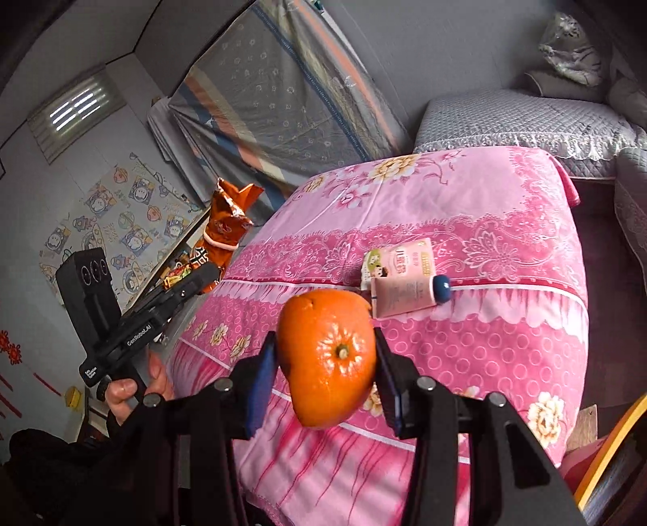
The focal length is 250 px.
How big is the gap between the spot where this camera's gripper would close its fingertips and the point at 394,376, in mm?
53

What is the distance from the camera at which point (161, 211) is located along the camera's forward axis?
6.882ft

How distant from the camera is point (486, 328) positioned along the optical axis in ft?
0.675

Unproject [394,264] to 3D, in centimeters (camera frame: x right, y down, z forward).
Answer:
(9.2, -1.5, 31.3)

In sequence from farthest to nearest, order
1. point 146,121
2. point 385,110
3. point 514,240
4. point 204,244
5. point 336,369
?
1. point 146,121
2. point 385,110
3. point 514,240
4. point 204,244
5. point 336,369

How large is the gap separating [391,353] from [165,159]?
2966 mm

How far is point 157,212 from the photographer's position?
205.9cm

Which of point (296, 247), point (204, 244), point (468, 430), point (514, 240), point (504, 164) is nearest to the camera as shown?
point (468, 430)

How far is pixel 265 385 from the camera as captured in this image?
88 millimetres

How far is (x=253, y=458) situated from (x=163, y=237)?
8.256 feet

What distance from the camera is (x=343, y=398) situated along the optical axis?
0.091 m

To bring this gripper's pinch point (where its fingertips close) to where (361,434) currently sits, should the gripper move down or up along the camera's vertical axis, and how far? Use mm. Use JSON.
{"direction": "down", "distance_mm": 116}

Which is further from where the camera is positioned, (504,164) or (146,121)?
(146,121)

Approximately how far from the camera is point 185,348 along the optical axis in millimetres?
483

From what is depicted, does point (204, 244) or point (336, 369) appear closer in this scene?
point (336, 369)

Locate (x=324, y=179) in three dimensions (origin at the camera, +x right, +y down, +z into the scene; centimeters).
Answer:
(0.4, -28.2, 69.3)

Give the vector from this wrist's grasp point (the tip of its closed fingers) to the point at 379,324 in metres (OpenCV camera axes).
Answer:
(0.067, 0.023, 0.167)

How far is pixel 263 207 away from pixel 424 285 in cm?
209.1

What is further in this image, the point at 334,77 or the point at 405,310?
the point at 334,77

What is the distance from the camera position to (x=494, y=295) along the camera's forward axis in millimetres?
222

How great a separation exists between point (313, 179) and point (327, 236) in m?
0.352

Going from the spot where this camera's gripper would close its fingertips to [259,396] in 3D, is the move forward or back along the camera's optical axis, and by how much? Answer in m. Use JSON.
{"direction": "back", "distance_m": 0.050}

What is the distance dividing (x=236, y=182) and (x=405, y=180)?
6.316ft

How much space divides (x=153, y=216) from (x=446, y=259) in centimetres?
261.5

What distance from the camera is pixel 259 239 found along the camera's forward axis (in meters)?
0.648

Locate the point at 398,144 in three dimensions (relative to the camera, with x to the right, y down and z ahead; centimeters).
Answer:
(45.5, -79.9, 131.1)

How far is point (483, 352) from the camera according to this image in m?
0.193
